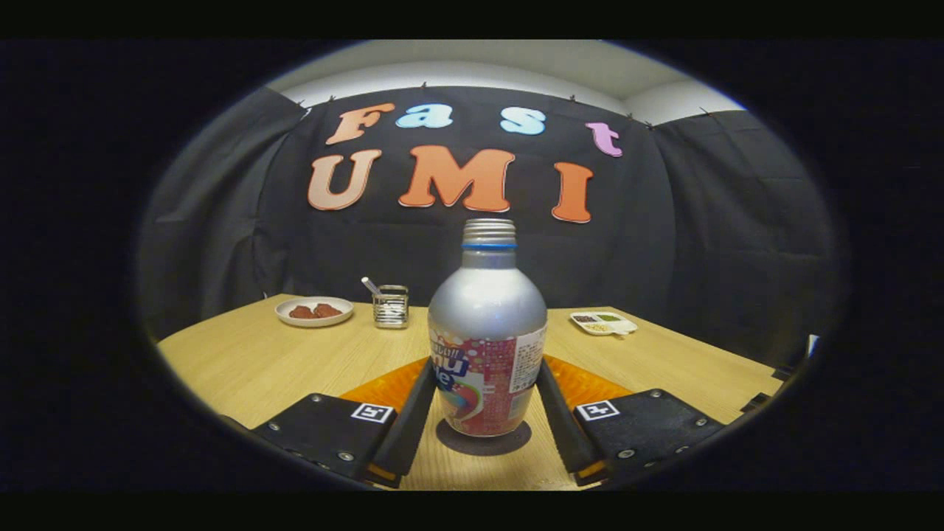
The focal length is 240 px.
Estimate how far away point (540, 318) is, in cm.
11.2
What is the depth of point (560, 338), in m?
0.464
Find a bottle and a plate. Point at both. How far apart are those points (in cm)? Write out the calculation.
Bottle: pixel (487, 304), depth ≈ 10.5 cm
Plate: pixel (310, 301), depth ≈ 53.4 cm
Offset in the image plane ≈ 45.8 cm
Depth offset = 53.4 - 10.5 = 42.9 cm
Straight-line distance = sqrt(offset in the image plane^2 + depth offset^2) = sqrt(45.8^2 + 42.9^2) = 62.8 cm
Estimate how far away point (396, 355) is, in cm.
36.6
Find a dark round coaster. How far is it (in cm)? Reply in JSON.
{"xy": [499, 445], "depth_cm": 15.8}
